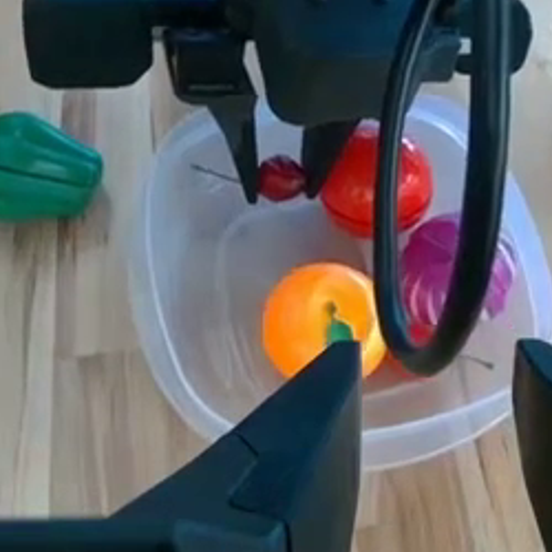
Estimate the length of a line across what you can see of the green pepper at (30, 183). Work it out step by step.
Real size: about 4.7 cm
Edges: (30, 113), (30, 221)
Apparent size = 221 - 113 = 108 px
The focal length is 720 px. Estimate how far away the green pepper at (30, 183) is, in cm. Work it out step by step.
Depth = focal length * real size / apparent size = 720 * 4.7 / 108 = 31.3 cm
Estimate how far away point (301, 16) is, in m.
0.206
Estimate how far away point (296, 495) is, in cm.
6.2
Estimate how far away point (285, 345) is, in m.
0.287
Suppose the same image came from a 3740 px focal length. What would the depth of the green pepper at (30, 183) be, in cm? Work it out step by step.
Depth = focal length * real size / apparent size = 3740 * 4.7 / 108 = 162.8 cm
